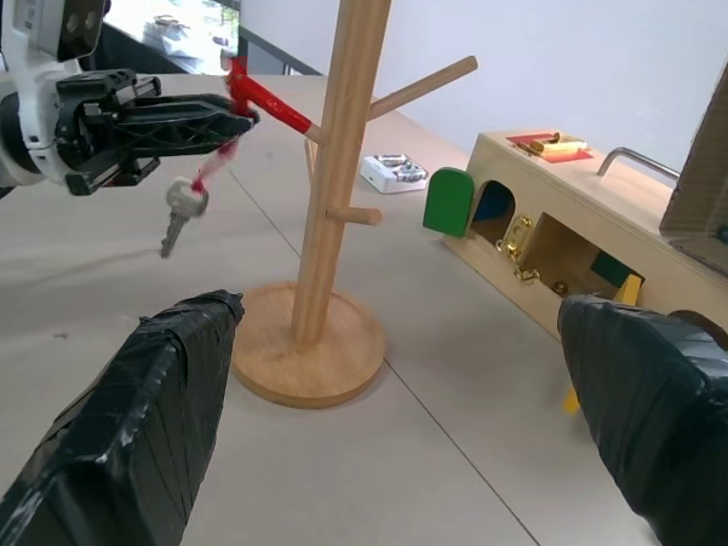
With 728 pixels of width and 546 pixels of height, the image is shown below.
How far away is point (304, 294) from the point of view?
35.4 cm

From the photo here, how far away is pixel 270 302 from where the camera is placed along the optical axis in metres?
0.404

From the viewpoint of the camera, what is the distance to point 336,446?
12.65 inches

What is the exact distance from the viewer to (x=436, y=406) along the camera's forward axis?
1.206 feet

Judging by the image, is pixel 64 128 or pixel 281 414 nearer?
pixel 64 128

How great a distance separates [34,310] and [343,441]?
255mm

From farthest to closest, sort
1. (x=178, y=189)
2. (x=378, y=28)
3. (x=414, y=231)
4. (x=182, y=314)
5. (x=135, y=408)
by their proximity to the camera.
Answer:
(x=414, y=231), (x=178, y=189), (x=378, y=28), (x=182, y=314), (x=135, y=408)

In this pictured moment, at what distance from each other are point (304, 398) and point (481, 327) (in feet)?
0.641

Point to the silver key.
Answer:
(177, 216)

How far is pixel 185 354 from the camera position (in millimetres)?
72

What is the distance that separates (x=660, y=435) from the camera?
70 mm

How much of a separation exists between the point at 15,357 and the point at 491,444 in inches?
13.40

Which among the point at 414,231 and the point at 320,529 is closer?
the point at 320,529

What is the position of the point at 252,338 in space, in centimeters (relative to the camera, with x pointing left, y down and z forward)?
(8.6, 5.1, 36.8)

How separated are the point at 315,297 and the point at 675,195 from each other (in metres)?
0.281

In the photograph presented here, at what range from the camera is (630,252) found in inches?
15.07

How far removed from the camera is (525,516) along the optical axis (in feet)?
1.012

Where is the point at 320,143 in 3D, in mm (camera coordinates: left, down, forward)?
(26, -78, 286)
